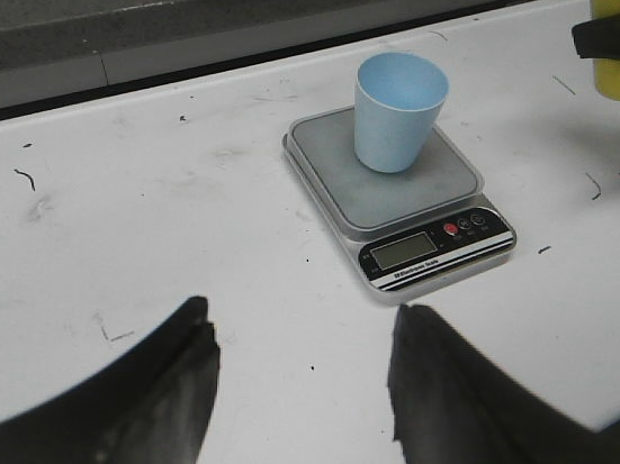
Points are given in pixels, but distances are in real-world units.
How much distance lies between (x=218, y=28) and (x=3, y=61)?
0.204 meters

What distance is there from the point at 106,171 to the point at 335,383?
289 millimetres

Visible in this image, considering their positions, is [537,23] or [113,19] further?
[537,23]

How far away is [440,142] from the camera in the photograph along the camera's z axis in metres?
0.519

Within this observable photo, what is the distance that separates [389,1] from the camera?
0.657 m

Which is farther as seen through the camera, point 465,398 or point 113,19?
point 113,19

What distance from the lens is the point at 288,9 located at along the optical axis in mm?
593

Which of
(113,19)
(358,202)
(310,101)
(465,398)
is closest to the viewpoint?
(465,398)

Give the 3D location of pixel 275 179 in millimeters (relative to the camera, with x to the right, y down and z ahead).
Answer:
(-33, -51, 525)

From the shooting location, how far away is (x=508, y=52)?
0.689 meters

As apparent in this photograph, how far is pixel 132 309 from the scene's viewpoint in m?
0.430

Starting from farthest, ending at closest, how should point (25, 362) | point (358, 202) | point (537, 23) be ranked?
point (537, 23)
point (358, 202)
point (25, 362)

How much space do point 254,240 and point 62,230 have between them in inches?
6.36

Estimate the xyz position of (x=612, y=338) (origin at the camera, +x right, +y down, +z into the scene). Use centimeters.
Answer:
(24.1, 8.5, 44.4)

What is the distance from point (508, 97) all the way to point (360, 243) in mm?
304

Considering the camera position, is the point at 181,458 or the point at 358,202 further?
the point at 358,202

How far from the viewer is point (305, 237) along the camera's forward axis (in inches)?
19.05

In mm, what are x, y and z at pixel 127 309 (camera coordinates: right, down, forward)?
(-140, 59, 430)

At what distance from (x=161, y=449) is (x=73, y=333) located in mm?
364

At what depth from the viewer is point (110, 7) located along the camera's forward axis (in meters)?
0.515

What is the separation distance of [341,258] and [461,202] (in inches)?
4.63

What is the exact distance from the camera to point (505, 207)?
0.524 meters

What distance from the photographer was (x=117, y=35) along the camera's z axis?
53.2 cm
